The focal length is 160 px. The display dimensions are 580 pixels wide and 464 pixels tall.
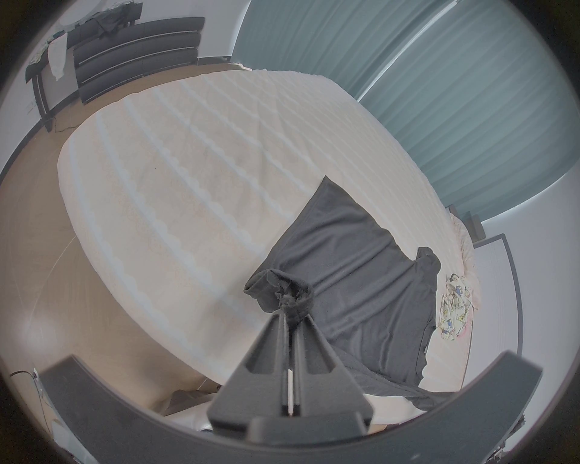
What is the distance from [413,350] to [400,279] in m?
0.213

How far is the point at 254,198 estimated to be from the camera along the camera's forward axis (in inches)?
9.76

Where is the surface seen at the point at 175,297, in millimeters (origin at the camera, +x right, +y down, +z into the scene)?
(-136, 78, 155)

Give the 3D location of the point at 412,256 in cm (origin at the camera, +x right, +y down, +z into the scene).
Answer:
(38.9, 7.9, 41.4)

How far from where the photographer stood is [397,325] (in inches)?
11.10

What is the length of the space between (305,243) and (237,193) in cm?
13.3

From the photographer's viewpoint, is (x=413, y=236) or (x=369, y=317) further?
(x=413, y=236)

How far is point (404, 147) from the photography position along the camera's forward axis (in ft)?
3.701

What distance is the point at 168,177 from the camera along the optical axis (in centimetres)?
19.6

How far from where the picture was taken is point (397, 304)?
0.300m

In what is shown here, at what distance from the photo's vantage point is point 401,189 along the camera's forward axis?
547 mm

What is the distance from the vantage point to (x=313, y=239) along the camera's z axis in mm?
258

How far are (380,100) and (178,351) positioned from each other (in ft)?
5.792

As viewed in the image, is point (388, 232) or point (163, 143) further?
point (388, 232)

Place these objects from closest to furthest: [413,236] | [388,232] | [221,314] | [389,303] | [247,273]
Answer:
[221,314], [247,273], [389,303], [388,232], [413,236]

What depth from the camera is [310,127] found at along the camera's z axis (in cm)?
40.9

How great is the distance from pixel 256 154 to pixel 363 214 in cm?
26.7

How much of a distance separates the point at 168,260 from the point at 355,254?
0.305 metres

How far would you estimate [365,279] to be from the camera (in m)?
0.282

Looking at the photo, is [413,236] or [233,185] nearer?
[233,185]

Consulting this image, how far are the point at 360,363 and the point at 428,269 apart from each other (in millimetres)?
388

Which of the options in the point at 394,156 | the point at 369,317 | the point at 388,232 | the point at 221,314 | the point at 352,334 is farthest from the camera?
the point at 394,156

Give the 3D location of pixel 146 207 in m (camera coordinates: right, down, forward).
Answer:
(-0.197, -0.034, 0.169)
